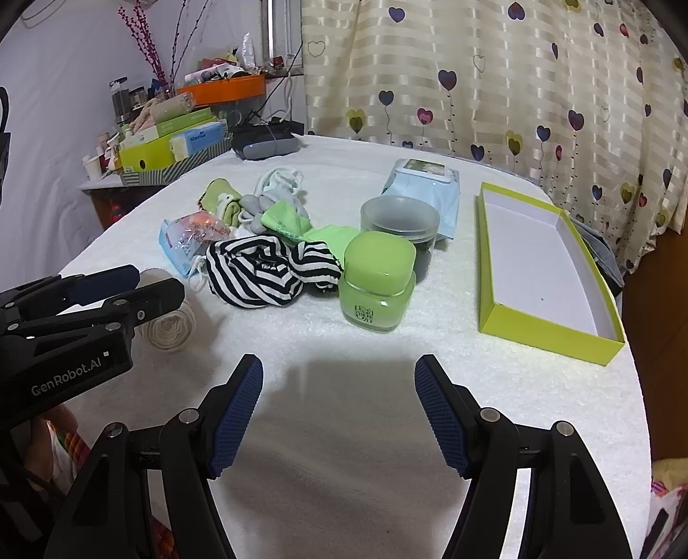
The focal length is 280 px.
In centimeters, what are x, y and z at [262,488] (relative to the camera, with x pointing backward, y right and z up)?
(-12.1, -4.5, -11.8)

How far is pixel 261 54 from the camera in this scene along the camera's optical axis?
0.716 m

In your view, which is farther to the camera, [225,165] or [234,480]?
[225,165]

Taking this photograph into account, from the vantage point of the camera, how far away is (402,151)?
574 millimetres

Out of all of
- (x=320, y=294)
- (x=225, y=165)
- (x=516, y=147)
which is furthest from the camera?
(x=516, y=147)

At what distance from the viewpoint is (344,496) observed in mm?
120

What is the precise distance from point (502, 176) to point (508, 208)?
19.5cm

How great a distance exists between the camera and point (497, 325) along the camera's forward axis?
0.195 meters

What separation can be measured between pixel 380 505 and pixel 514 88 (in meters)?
0.905

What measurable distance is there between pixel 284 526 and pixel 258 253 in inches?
7.78

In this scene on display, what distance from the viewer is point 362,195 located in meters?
0.390

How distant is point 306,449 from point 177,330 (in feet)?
0.424

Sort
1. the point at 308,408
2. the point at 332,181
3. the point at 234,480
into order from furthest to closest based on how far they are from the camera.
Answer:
the point at 332,181 > the point at 308,408 > the point at 234,480

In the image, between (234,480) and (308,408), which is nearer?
(234,480)

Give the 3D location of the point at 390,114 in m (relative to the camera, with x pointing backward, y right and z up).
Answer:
(-0.683, 0.132, 0.466)

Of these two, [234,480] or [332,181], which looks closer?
[234,480]

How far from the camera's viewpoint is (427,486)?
0.402 feet

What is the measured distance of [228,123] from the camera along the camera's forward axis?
0.760 m

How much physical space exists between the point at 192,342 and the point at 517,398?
254mm

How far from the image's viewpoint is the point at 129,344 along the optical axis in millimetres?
89

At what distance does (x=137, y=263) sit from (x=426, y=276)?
331 millimetres

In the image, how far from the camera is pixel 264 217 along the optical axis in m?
0.241

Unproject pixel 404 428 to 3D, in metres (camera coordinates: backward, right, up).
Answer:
(-0.152, 0.038, -0.091)
